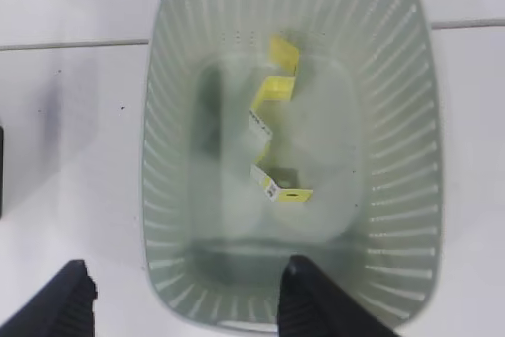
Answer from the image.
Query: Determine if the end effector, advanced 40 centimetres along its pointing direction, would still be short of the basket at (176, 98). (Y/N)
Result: N
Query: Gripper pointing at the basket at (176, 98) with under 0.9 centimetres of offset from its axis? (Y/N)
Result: N
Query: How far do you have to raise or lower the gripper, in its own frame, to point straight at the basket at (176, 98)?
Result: down 2.1 centimetres
